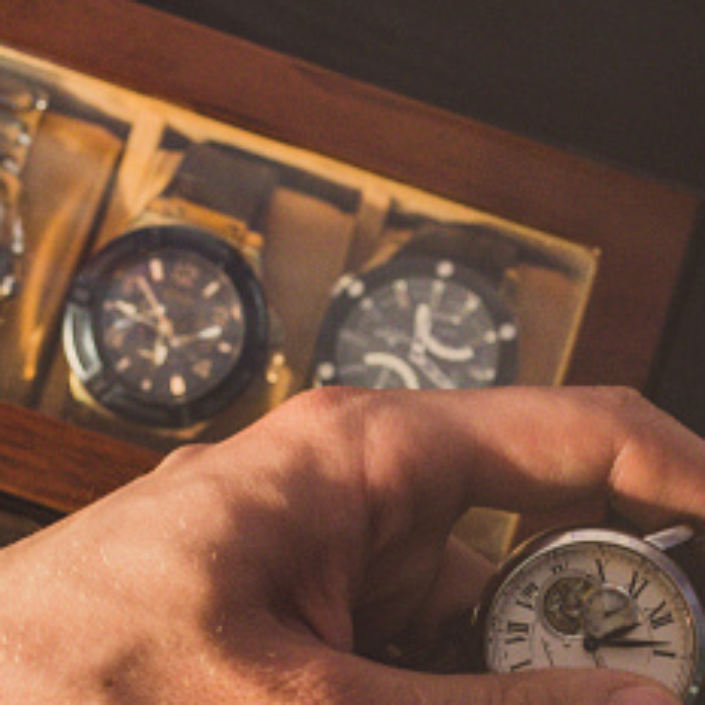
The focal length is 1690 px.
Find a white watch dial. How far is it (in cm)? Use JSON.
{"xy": [597, 612], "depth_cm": 31.3}
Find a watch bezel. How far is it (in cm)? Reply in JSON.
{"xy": [612, 542], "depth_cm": 31.3}
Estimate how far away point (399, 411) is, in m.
0.313
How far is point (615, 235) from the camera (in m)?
0.380
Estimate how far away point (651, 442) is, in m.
0.328
